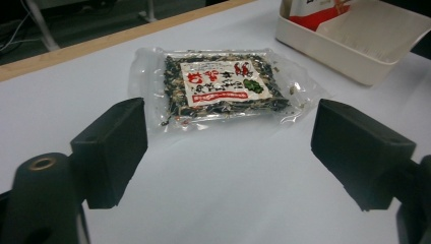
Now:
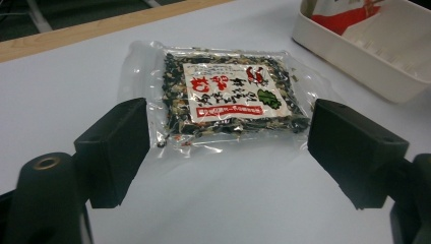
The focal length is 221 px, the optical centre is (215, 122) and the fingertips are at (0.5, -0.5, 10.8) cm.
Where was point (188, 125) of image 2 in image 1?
[185, 109]
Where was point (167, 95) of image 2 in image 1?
[168, 87]
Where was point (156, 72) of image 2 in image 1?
[158, 71]
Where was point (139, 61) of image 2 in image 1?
[144, 63]
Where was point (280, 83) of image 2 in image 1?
[263, 74]
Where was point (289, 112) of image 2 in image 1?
[270, 95]
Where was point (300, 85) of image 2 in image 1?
[281, 75]
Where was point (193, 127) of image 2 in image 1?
[190, 110]
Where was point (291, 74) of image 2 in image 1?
[273, 66]
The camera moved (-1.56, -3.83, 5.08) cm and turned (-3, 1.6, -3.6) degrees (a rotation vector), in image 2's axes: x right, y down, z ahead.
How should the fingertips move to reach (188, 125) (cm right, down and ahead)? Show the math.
Match in image 1: (185, 109)
Lens distortion: small
Corrected for the turn = (185, 109) rotated by (3, -1.6, 3.6) degrees = (180, 95)
Disparity in y = 95 − 125 = -30 px
Pixels from centre = 95 − 122 = -27 px
Depth = (focal length × move down − pixels from centre × move ahead) / disparity = (221 × (-3.83) − (-27) × 5.08) / (-30) = (-846.43 − (-137.16)) / (-30) = -709.27 / (-30) = 23.6 cm
Right of the camera = (x − centre x) × depth / focal length = (188 − 215) × 23.6 / 221 = -2.9 cm
Down from the camera = (y − centre y) × depth / focal length = (125 − 122) × 23.6 / 221 = 0.3 cm
Offset = (right, down, depth) − fingertips = (-2.9, 0.3, 23.6) − (0.5, -0.5, 10.8) = (-3.4, 0.8, 12.8) cm
Between the fingers? no
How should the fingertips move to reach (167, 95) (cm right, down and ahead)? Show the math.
Match in image 1: (168, 87)
Lens distortion: small
Corrected for the turn = (168, 87) rotated by (3, -1.6, 3.6) degrees = (164, 72)
Disparity in y = 72 − 95 = -23 px
Pixels from centre = 72 − 122 = -50 px
Depth = (focal length × move down − pixels from centre × move ahead) / disparity = (221 × (-3.83) − (-50) × 5.08) / (-23) = (-846.43 − (-254)) / (-23) = -592.43 / (-23) = 25.8 cm
Right of the camera = (x − centre x) × depth / focal length = (167 − 215) × 25.8 / 221 = -5.6 cm
Down from the camera = (y − centre y) × depth / focal length = (95 − 122) × 25.8 / 221 = -3.2 cm
Offset = (right, down, depth) − fingertips = (-5.6, -3.2, 25.8) − (0.5, -0.5, 10.8) = (-6.1, -2.7, 15.0) cm
Between the fingers? no
